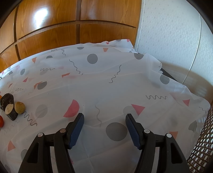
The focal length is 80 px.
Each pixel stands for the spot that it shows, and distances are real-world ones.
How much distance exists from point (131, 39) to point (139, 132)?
0.58 metres

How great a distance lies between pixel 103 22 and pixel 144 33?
273mm

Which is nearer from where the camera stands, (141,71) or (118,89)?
(118,89)

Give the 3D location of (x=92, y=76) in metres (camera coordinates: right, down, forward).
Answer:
(-0.031, -0.042, 0.199)

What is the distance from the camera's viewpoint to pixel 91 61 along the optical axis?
0.22m

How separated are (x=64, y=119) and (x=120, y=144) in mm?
92

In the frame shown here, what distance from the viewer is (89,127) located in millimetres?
110

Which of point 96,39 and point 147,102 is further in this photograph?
point 96,39

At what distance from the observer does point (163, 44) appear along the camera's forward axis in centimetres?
30.2

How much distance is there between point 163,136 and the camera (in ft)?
0.21

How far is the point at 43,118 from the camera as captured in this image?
0.11 meters

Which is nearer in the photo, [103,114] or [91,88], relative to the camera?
[103,114]

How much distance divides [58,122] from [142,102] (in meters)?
0.16

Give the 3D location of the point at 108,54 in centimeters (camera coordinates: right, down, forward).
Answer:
(1.2, -11.0, 21.4)

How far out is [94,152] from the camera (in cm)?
8.3

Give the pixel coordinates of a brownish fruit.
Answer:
(20, 107)

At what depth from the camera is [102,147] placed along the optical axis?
0.09 meters

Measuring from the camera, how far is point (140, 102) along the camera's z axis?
0.15 metres
